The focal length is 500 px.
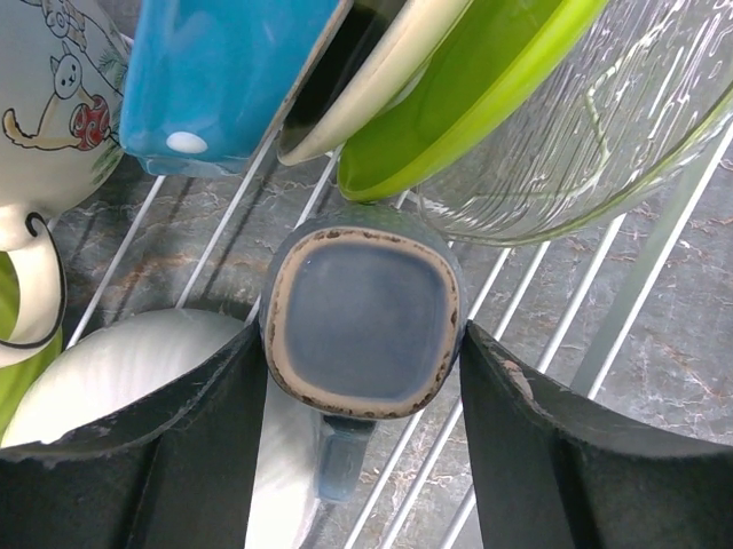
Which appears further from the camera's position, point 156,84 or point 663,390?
point 663,390

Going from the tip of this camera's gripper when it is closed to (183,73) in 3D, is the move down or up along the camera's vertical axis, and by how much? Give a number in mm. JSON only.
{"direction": "up", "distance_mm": 54}

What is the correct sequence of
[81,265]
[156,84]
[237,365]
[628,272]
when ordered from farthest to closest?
[628,272] → [81,265] → [237,365] → [156,84]

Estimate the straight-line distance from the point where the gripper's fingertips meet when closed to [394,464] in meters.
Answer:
0.115

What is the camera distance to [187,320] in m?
0.178

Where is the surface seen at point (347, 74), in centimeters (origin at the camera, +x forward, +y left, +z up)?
(11.7, 0.4, 4.7)

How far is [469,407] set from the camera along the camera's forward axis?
0.131 metres

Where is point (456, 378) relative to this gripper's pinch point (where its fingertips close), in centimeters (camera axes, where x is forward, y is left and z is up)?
(9.0, -4.4, -3.1)

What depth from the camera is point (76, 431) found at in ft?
0.253

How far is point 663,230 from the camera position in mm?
248

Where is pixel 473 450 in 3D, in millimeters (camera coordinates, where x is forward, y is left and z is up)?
(128, -28, -46)

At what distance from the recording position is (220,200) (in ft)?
0.757

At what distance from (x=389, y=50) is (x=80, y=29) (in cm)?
10.7

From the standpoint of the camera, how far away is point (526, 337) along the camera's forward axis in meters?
0.242

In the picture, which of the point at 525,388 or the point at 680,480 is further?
the point at 525,388

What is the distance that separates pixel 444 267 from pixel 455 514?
0.560 ft

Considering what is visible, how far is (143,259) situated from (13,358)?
3.69 inches

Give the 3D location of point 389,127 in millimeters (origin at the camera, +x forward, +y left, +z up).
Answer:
(144, -7, 43)

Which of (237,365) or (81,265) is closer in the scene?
(237,365)

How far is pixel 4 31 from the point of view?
0.120 meters

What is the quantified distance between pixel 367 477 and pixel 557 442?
0.182 metres

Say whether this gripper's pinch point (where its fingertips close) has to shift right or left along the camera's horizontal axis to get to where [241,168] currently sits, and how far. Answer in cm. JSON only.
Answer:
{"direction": "left", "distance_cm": 3.1}

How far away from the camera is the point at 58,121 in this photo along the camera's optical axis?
151 mm

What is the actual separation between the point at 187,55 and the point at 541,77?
2.80 inches

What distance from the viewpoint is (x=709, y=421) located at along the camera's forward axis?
9.83 inches

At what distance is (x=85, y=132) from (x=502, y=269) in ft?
0.601

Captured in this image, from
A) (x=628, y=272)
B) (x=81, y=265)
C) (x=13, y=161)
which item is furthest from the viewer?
(x=628, y=272)
